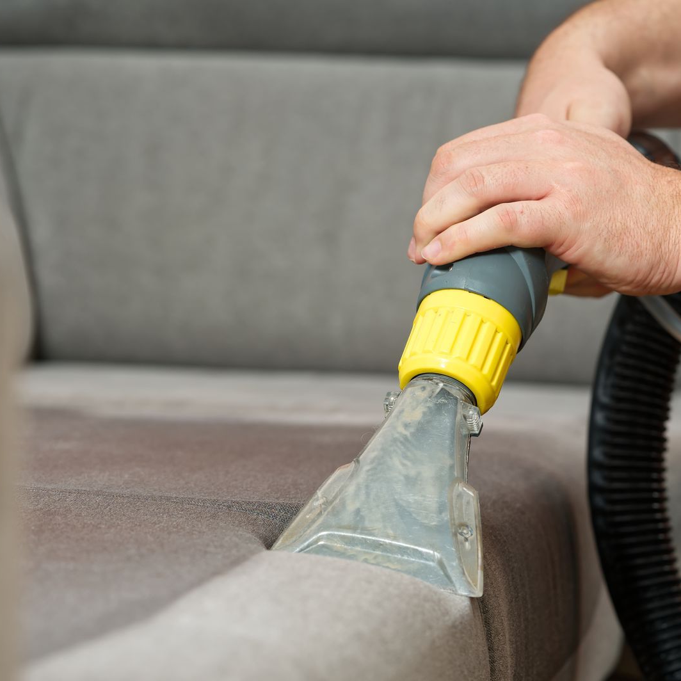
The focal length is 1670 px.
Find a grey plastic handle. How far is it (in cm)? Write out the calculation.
Pixel: (500, 280)
Edge pixels: (423, 273), (550, 287)
Size in pixels = sqrt((550 - 423)^2 + (287 - 273)^2) = 128 px
Real size: about 6.6 cm
Depth = focal length * real size / size in pixels = 1670 * 6.6 / 128 = 86.1 cm
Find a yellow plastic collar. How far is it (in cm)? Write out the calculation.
Pixel: (462, 343)
Edge pixels: (411, 328), (515, 356)
Size in pixels = sqrt((515 - 411)^2 + (356 - 328)^2) = 108 px
Real size: about 5.4 cm
Depth = focal length * real size / size in pixels = 1670 * 5.4 / 108 = 83.5 cm
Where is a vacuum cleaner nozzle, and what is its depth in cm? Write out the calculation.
Pixel: (406, 493)
Edge pixels: (366, 562), (464, 387)
Size in pixels = sqrt((464 - 366)^2 + (562 - 387)^2) = 201 px
Real size: about 9.3 cm
Depth = focal length * real size / size in pixels = 1670 * 9.3 / 201 = 77.3 cm
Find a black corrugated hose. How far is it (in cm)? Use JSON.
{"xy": [651, 552], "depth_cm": 108.4}
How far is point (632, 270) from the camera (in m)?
0.912
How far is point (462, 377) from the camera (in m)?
0.827
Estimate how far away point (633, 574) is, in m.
1.079
